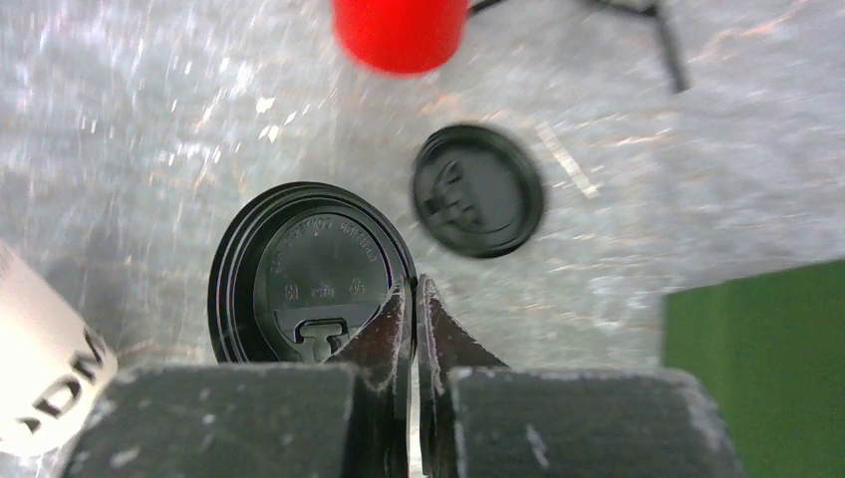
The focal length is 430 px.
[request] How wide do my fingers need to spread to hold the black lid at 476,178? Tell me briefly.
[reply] Somewhere near 8.8 centimetres.
